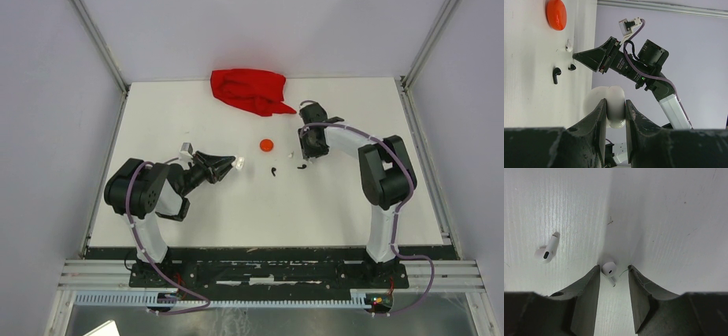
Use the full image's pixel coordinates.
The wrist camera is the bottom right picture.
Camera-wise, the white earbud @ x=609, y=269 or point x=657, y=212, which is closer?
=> That would be point x=657, y=212.
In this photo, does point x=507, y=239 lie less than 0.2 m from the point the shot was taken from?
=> Yes
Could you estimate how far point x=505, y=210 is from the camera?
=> 0.121 m.
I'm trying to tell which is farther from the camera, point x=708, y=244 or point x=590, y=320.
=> I think point x=708, y=244.
